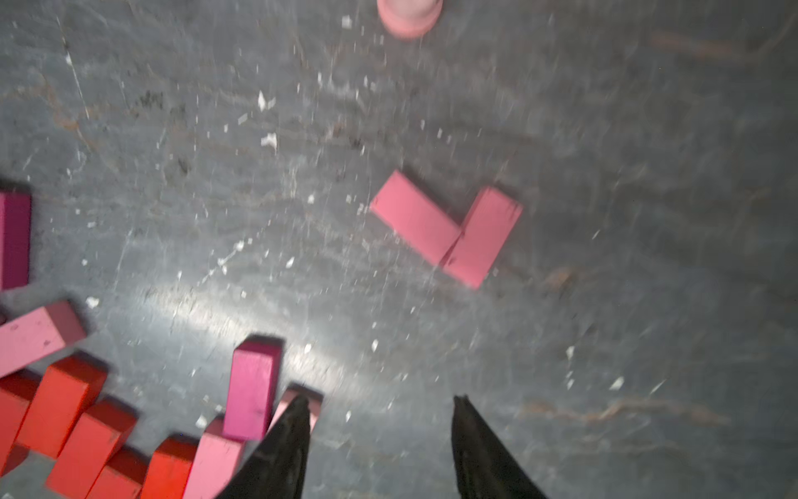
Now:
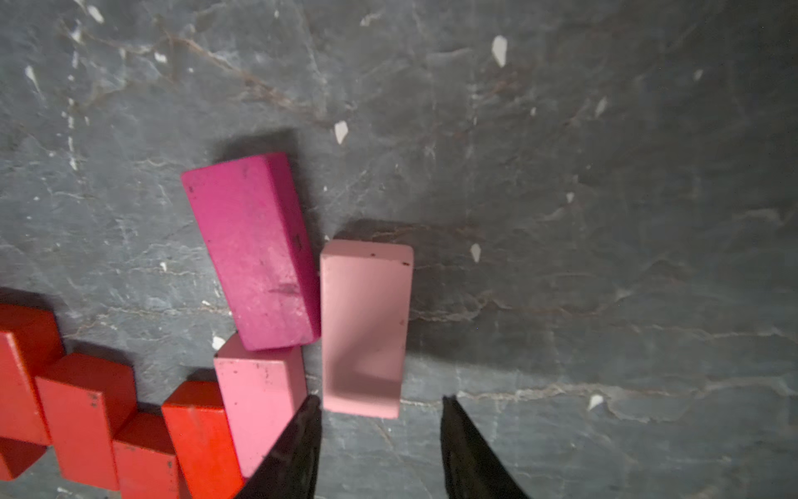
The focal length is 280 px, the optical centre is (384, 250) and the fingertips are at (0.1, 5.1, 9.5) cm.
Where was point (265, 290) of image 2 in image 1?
[247, 409]
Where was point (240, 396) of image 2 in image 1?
[205, 458]
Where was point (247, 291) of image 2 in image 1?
[238, 407]
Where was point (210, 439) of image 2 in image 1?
[172, 481]
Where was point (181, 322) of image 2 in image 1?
[185, 403]
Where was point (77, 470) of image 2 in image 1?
[60, 482]
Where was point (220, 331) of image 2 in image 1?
[206, 415]
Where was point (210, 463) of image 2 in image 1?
[163, 496]
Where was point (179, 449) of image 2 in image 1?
[147, 482]
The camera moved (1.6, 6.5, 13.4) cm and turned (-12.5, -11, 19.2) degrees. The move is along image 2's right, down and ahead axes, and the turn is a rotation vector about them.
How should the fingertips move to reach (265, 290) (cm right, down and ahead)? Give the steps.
Match in image 1: (247, 409)
Lens distortion: small, but non-square pixels can throw off triangulation
Depth by eye ≈ 9.3 cm
Right of the camera = (x - centre x) × depth / focal length = (265 - 384) × 9.3 / 280 = -4.0 cm
Down from the camera = (y - centre y) × depth / focal length = (290 - 250) × 9.3 / 280 = 1.3 cm
From the fingertips = (right, down, depth) - fingertips = (-4.0, 1.3, 9.3) - (0.1, 5.1, 9.5) = (-4.1, -3.8, -0.2) cm
If I closed now, would that point be between the fingertips? no
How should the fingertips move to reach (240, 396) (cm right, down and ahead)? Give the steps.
Match in image 1: (205, 458)
Lens distortion: small, but non-square pixels can throw off triangulation
Depth by eye ≈ 10.8 cm
Right of the camera ≈ -5.6 cm
Down from the camera ≈ 5.3 cm
From the fingertips = (right, down, depth) - fingertips = (-5.6, 5.3, 10.8) - (0.1, 5.1, 9.5) = (-5.7, 0.2, 1.3) cm
If I closed now, would that point be between the fingertips? no
